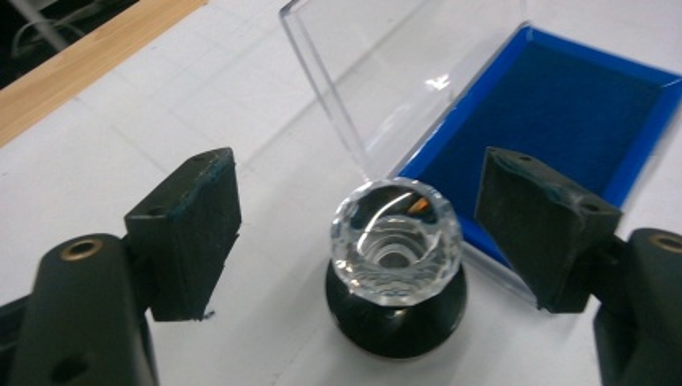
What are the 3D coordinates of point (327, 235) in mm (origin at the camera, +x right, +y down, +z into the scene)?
(-7, 20, 167)

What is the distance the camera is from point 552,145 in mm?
159

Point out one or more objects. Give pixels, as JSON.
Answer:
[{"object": "stamp", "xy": [396, 266]}]

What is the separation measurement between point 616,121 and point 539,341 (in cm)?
10.8

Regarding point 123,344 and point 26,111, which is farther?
point 26,111

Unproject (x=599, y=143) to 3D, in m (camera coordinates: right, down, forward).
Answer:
(0.116, -0.022, 0.156)

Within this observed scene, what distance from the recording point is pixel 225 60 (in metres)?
0.241

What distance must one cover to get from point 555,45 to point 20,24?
5.310ft

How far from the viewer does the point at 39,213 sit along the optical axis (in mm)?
193

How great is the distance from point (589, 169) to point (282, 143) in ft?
0.491

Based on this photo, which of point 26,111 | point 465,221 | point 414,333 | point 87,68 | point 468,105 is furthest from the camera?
point 87,68

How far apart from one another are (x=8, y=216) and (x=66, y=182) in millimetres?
33

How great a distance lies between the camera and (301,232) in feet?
0.553

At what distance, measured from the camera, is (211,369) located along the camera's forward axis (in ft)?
0.467

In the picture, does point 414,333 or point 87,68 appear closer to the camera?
point 414,333

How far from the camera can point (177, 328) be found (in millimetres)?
152

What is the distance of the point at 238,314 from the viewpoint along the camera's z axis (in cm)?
15.2

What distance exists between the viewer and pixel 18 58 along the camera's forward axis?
1.237 m
